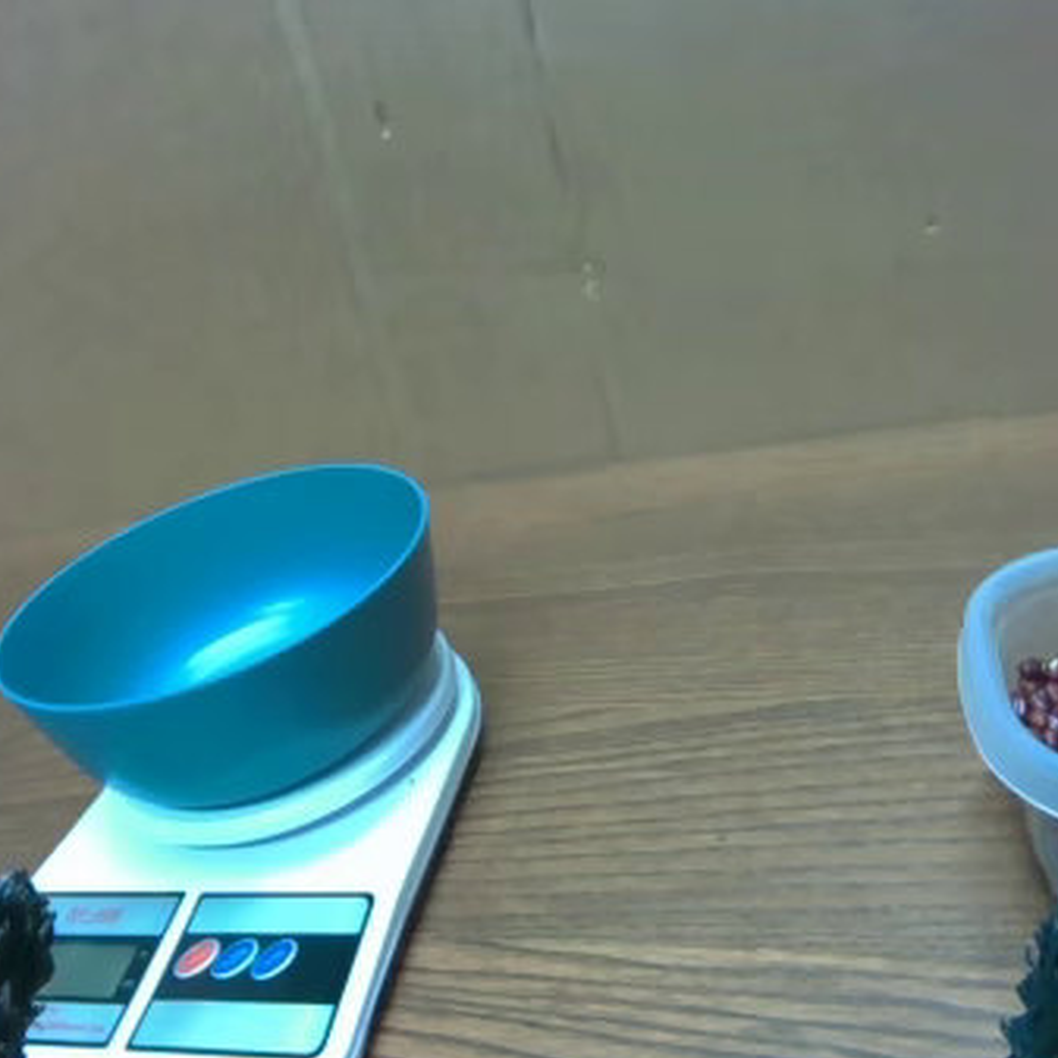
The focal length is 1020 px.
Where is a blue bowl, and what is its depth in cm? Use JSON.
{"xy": [252, 569], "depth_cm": 46.6}
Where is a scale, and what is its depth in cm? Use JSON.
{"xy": [230, 908], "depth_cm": 34.3}
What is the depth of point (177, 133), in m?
0.601
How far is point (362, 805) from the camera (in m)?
0.369
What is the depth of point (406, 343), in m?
0.641
